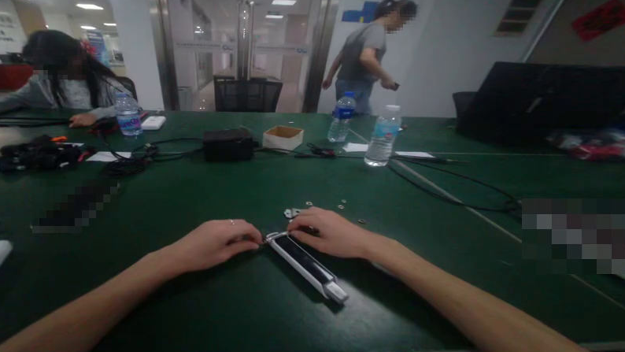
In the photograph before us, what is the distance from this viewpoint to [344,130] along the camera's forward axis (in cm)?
89.8

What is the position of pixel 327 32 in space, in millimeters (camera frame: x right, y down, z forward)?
(178, -2002, 2475)

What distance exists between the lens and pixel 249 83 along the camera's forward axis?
8.353 ft

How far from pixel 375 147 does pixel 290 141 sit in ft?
0.801

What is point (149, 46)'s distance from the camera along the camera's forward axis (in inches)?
78.44

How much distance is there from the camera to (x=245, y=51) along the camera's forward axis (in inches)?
91.64

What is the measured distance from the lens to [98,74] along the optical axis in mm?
960

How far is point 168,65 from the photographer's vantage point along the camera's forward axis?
7.480 ft

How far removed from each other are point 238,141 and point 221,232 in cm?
39.3

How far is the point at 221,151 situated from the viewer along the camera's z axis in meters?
0.644

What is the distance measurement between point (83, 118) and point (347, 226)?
1061mm

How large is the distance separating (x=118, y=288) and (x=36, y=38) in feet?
4.356

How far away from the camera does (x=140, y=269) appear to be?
27.8cm

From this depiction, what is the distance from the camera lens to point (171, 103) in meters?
2.585

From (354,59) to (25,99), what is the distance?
203.3cm

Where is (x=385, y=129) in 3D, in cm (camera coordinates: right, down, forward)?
(18.7, -16.8, 70.0)

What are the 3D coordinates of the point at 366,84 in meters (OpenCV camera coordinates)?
(0.386, -0.876, 1.824)

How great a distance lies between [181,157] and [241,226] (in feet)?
1.348
